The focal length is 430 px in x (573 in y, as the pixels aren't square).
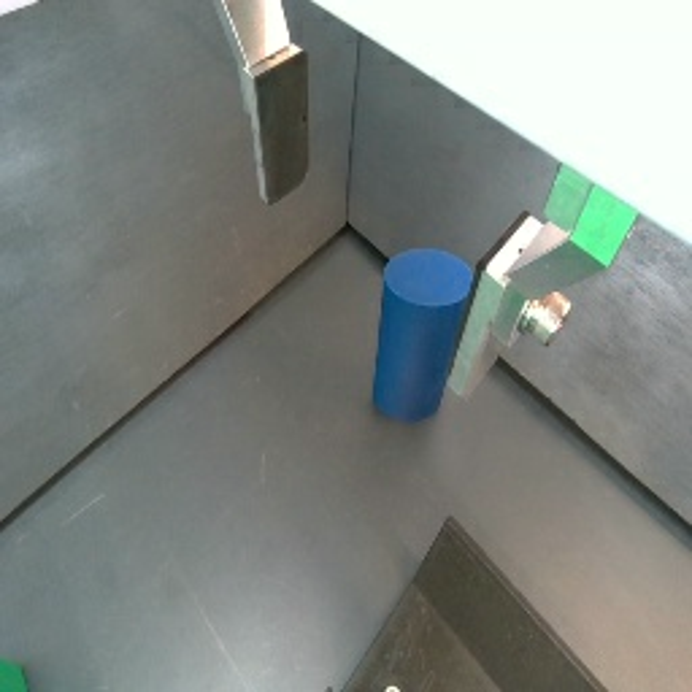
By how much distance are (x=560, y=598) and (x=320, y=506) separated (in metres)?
0.16

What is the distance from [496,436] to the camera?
316mm

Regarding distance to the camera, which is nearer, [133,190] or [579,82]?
[579,82]

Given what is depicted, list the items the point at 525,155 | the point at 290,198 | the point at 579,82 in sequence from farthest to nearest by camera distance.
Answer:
the point at 290,198, the point at 525,155, the point at 579,82

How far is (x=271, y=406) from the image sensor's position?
12.88 inches

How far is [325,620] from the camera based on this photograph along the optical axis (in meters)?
0.26

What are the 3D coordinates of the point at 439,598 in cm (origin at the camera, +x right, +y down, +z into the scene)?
(6.1, 11.2, 25.3)

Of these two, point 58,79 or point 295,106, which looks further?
point 58,79

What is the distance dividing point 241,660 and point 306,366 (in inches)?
6.41

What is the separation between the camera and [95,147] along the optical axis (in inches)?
11.73

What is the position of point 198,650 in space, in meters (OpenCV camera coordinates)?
(-0.083, 0.135, 0.250)

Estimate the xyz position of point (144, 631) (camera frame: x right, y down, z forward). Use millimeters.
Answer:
(-117, 128, 254)

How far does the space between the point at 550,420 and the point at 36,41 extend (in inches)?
16.26

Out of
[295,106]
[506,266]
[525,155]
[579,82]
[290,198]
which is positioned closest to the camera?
[579,82]

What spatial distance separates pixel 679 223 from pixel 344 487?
0.832 feet

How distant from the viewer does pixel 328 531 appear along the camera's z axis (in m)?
0.28

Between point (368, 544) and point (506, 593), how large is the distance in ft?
0.29

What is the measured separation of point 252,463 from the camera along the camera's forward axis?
0.30 meters

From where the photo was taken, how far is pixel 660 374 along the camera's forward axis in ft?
0.93

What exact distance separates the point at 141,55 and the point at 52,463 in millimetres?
230

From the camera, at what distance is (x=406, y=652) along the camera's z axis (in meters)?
0.24

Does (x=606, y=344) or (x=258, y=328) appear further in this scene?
(x=258, y=328)

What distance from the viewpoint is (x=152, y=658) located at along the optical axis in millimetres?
248
